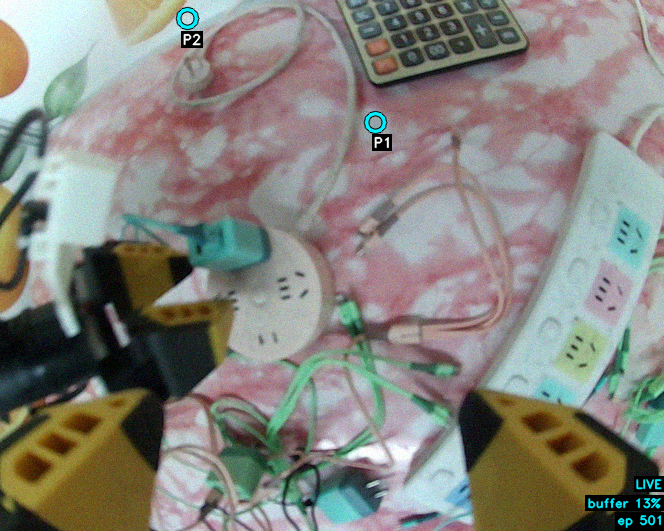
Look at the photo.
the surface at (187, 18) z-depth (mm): 353
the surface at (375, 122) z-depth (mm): 253
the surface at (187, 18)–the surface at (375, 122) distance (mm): 313
